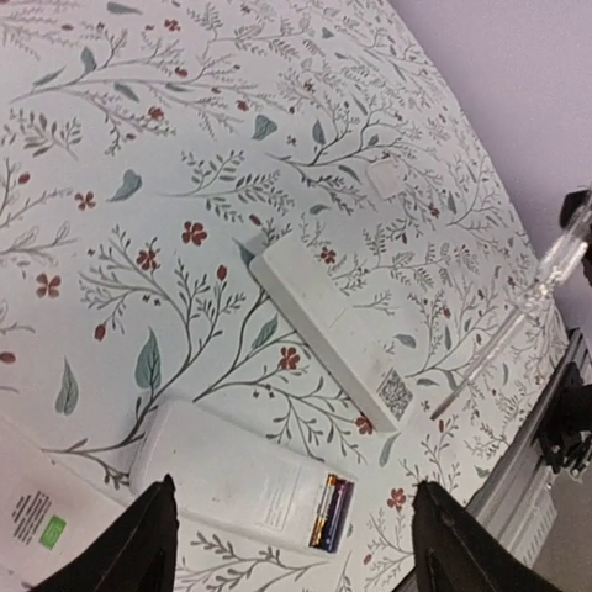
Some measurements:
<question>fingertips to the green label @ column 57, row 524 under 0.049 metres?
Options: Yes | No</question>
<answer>No</answer>
